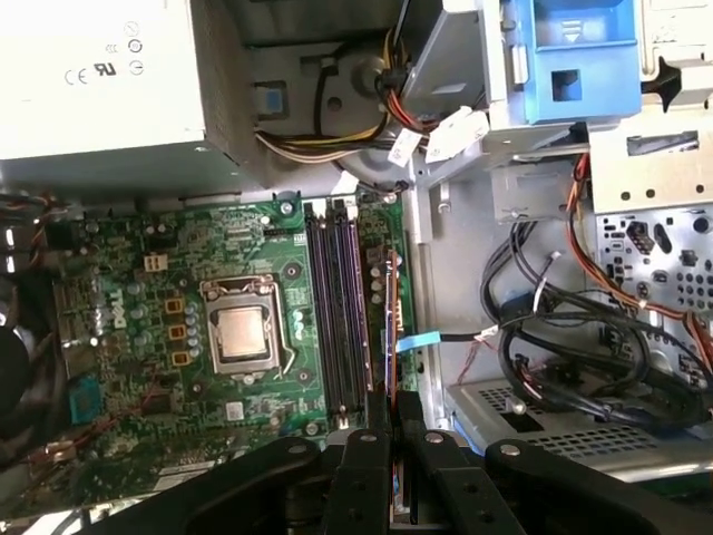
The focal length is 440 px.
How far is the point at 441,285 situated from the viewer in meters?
0.33

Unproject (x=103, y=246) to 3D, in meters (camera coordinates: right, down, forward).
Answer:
(-0.173, -0.017, 0.298)

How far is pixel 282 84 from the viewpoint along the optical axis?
12.10 inches

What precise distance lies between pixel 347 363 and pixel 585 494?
22.5cm

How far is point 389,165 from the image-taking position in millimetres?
318

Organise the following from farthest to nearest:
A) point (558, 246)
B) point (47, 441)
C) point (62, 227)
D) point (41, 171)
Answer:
point (558, 246)
point (62, 227)
point (47, 441)
point (41, 171)

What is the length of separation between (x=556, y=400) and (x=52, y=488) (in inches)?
11.79

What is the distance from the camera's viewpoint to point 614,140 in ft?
0.55

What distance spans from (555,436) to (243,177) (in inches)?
8.74

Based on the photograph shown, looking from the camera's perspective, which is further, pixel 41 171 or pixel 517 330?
pixel 517 330

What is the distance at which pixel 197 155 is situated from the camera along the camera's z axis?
183 millimetres

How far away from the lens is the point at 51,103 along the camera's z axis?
15.6 centimetres

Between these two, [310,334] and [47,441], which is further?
[310,334]

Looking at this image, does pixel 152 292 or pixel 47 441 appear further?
pixel 152 292

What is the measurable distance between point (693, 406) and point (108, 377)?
0.37 meters

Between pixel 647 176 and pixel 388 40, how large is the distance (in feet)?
0.58

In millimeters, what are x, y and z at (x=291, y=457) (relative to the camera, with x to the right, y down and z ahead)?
(-15, 43, 102)

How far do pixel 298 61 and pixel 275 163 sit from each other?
2.85 inches

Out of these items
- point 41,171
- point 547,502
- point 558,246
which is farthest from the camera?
point 558,246

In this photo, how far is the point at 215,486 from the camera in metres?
0.09

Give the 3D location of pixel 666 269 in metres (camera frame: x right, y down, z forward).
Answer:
(0.192, -0.002, 0.270)

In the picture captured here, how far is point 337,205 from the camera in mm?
290

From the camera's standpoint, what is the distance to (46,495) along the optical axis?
9.86 inches
